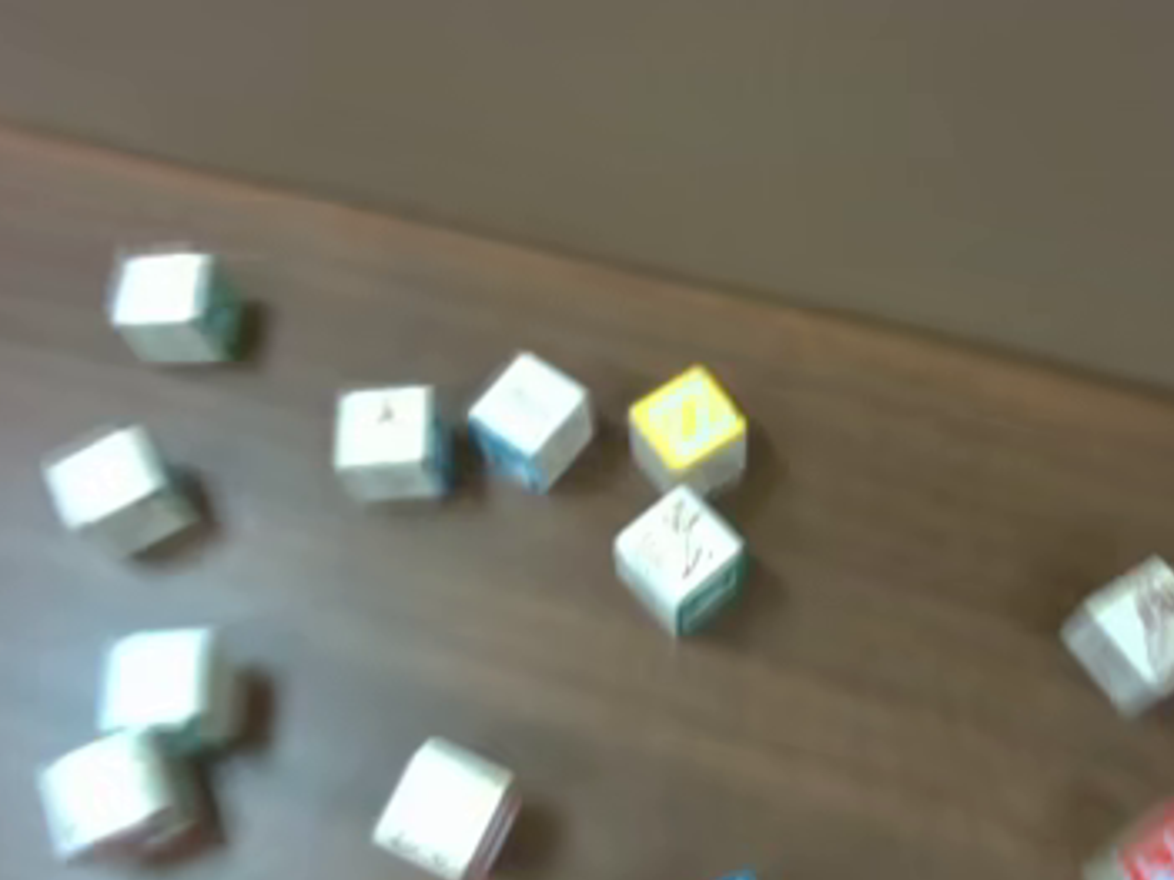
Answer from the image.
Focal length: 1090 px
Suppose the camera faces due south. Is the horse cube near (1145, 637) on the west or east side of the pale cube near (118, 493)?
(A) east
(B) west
(B) west
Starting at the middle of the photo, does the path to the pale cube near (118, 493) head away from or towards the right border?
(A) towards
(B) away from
(B) away from
